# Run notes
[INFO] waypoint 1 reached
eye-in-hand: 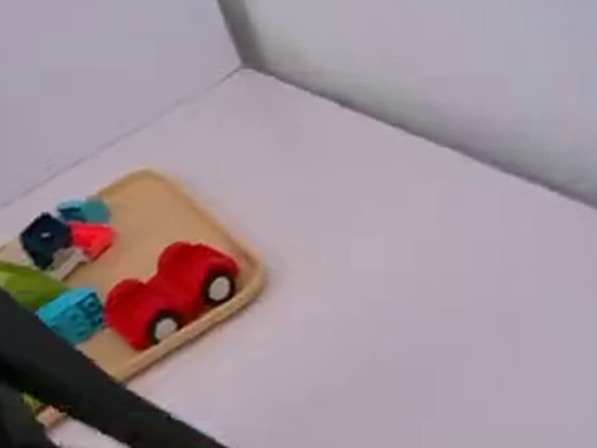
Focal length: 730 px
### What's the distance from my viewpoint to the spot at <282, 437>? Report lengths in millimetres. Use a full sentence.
The distance between the lens and the spot at <282, 437> is 397mm.

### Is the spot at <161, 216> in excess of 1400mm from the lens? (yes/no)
No

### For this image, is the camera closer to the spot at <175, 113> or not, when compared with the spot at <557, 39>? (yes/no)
No

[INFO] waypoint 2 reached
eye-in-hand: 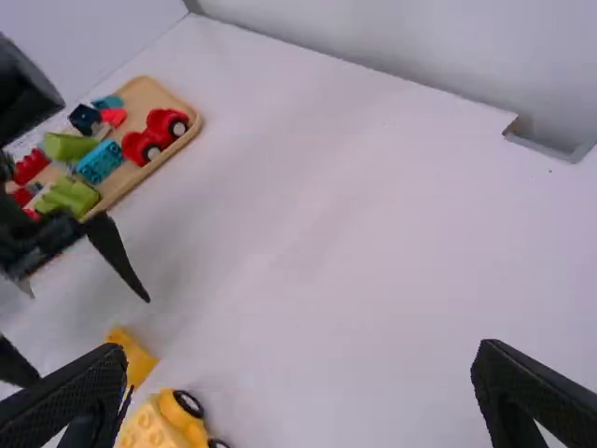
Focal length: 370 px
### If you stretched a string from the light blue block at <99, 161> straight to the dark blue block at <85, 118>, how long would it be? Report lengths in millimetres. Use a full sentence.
The straight-line distance between the light blue block at <99, 161> and the dark blue block at <85, 118> is 97mm.

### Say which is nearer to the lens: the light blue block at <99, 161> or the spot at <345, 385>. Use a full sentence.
Of the spot at <345, 385> and the light blue block at <99, 161>, the one nearer the lens is the spot at <345, 385>.

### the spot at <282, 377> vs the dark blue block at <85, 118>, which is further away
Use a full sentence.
Of the two, the spot at <282, 377> and the dark blue block at <85, 118>, the farther is the dark blue block at <85, 118>.

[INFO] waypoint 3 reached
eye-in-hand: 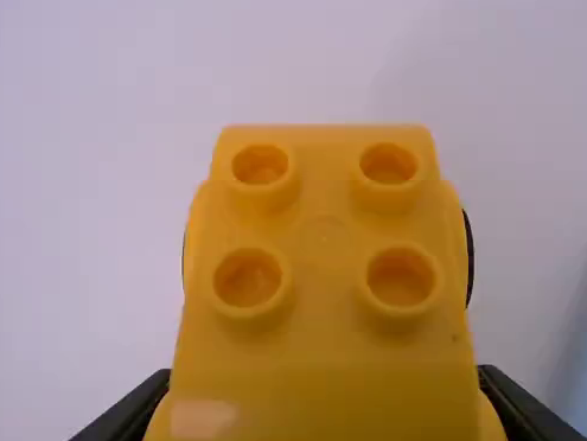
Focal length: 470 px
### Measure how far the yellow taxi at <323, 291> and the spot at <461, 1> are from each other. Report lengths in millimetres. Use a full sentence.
The 3D distance between the yellow taxi at <323, 291> and the spot at <461, 1> comes to 200mm.

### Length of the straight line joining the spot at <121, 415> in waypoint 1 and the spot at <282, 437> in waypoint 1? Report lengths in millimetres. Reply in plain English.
Straight-line distance, the spot at <121, 415> in waypoint 1 to the spot at <282, 437> in waypoint 1: 264mm.

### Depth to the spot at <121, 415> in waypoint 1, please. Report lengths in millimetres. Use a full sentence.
The spot at <121, 415> in waypoint 1 appears at a camera distance of 147mm.

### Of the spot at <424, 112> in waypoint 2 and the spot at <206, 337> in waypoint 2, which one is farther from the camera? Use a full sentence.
From the camera's viewpoint, the farther of the spot at <206, 337> in waypoint 2 and the spot at <424, 112> in waypoint 2 is the spot at <424, 112> in waypoint 2.

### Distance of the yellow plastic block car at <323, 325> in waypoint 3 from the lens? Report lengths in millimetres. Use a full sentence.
The distance from the camera to the yellow plastic block car at <323, 325> in waypoint 3 is 57mm.

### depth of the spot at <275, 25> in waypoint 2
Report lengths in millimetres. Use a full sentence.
The image puts the spot at <275, 25> in waypoint 2 at a depth of 600mm.

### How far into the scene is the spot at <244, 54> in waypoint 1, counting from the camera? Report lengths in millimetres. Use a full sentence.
The camera is separated from the spot at <244, 54> in waypoint 1 by 885mm.

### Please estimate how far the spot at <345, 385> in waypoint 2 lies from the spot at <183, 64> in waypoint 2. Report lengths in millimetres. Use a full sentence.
The actual distance between the spot at <345, 385> in waypoint 2 and the spot at <183, 64> in waypoint 2 is close to 606mm.

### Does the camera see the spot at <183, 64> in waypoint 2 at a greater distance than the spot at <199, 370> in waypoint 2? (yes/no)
Yes

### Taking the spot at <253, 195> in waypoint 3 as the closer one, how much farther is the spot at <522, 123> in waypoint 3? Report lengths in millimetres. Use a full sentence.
The spot at <522, 123> in waypoint 3 is more remote from the camera than the spot at <253, 195> in waypoint 3 by 137mm.

